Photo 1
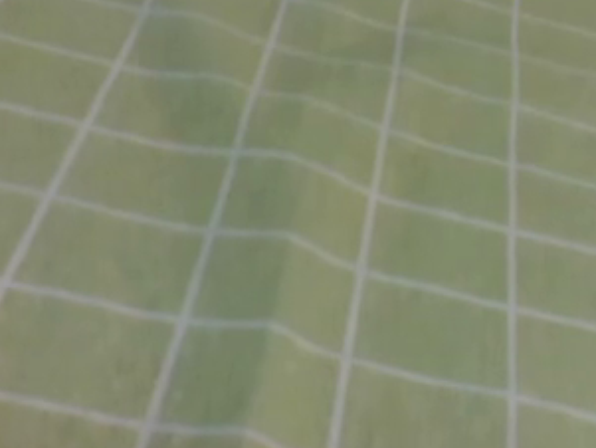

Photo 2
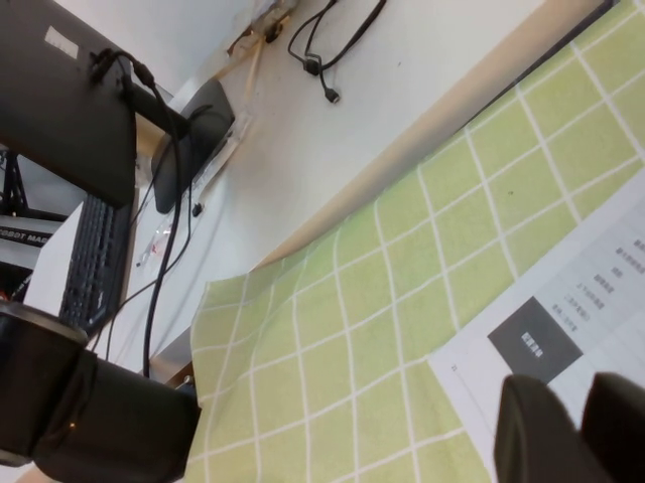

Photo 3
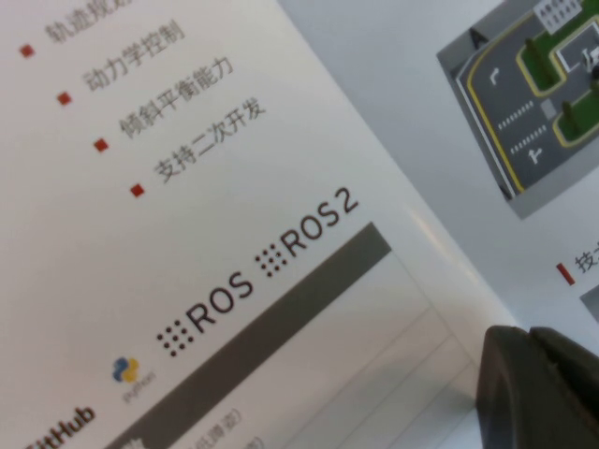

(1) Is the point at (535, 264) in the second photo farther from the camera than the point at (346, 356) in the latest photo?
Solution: Yes.
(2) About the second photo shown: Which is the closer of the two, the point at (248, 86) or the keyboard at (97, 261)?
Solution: The point at (248, 86).
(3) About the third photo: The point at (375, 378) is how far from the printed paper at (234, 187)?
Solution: 0.047 m.
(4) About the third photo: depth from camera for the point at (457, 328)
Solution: 0.117 m.
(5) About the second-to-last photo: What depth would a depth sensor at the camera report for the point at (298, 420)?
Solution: 0.359 m.
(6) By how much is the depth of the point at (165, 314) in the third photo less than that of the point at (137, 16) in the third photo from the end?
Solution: 0.331 m.
